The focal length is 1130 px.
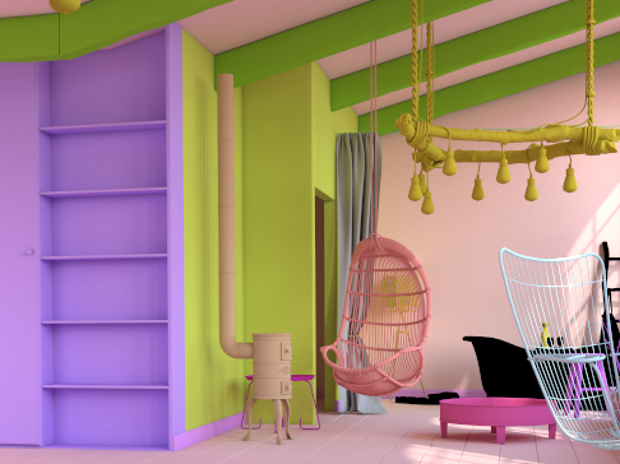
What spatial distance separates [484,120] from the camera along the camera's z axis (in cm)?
1311

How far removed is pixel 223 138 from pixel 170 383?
1.99 meters

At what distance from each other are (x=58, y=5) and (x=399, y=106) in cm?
964

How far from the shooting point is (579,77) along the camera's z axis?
12958 millimetres

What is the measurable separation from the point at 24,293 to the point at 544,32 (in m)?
5.51

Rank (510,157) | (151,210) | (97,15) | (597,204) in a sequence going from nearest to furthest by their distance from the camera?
(97,15)
(151,210)
(510,157)
(597,204)

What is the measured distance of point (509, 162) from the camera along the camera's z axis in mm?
9181

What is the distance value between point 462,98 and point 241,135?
3662 mm

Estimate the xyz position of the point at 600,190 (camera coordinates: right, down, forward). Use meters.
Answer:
(3.16, -0.43, 12.83)

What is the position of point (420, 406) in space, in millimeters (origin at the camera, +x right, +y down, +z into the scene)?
(1165, 1841, 11992)

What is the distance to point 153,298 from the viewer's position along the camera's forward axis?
8212 mm

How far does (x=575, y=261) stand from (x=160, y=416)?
6.23 m

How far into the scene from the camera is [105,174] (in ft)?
27.4

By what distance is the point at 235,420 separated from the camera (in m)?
9.63

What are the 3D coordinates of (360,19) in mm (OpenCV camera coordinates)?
(380, -1643, 9103)

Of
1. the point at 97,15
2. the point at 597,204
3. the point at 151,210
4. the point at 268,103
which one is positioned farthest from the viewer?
the point at 597,204

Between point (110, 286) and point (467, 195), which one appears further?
point (467, 195)

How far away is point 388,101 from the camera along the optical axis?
12.9 metres

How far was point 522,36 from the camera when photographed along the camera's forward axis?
10.9 metres

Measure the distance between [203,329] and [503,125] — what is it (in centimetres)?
558

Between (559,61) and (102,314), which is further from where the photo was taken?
(559,61)

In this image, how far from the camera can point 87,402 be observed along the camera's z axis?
324 inches
